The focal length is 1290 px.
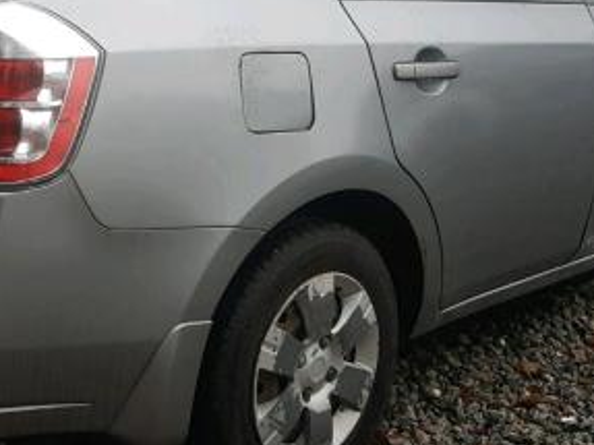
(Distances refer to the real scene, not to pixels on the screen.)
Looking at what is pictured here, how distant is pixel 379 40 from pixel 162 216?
78cm

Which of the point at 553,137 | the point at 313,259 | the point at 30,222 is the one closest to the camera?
the point at 30,222

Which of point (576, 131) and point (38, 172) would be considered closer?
point (38, 172)

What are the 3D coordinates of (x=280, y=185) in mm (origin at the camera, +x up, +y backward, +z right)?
(79, -2727, -35)

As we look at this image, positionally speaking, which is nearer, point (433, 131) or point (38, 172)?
point (38, 172)

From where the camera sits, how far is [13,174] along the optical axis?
7.86 ft

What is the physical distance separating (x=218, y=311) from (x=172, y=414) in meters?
0.23

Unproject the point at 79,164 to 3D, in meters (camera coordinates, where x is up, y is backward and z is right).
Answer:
(0.11, -2.43, -0.41)

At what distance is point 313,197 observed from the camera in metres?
2.82

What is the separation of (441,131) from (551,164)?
0.52 m

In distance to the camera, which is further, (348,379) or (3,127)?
(348,379)

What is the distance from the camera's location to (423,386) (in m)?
3.81

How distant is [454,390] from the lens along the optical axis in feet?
12.5

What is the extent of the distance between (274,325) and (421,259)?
529mm

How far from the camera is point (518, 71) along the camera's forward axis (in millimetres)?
3402

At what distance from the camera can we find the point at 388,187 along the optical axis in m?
3.02

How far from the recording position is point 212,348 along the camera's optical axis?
9.01 ft

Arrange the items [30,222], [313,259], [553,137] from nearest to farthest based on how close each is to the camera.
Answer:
[30,222], [313,259], [553,137]

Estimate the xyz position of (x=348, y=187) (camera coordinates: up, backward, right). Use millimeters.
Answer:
(80, -2908, 116)

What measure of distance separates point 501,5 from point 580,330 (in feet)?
4.30

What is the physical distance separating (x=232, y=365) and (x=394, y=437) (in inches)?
34.8

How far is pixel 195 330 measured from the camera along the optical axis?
2.66 m

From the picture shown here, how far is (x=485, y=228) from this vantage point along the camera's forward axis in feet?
11.2
